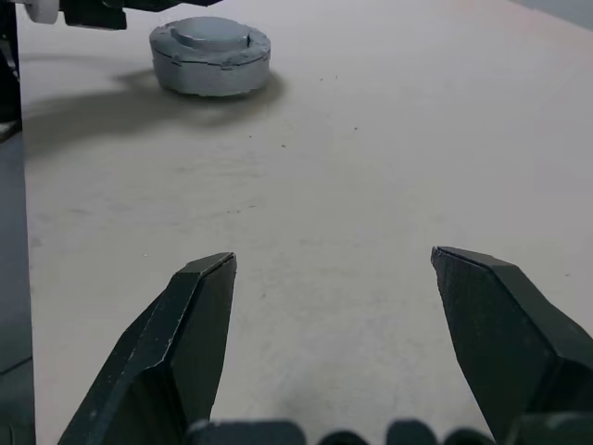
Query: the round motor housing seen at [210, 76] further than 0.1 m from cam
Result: yep
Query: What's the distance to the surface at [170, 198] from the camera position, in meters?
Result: 0.195
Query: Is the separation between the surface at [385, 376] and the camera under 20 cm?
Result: yep
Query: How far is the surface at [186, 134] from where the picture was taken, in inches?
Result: 9.4
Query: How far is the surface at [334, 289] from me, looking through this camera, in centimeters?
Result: 16.8
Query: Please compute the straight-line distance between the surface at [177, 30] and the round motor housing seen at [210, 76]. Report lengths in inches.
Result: 1.6
